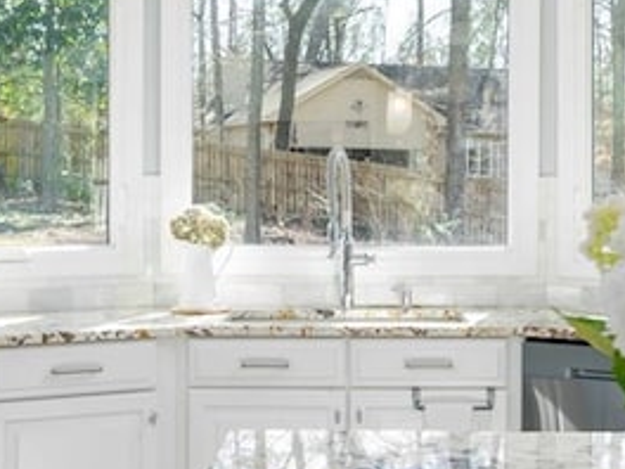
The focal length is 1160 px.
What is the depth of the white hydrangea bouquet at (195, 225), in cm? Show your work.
Opposite edges: (168, 227), (231, 227)
Actual span ≈ 20.9 cm
Span in the image = 231 - 168 = 63 px
Depth = focal length × actual span / span in the image = 1160 × 20.9 / 63 = 384.8 cm
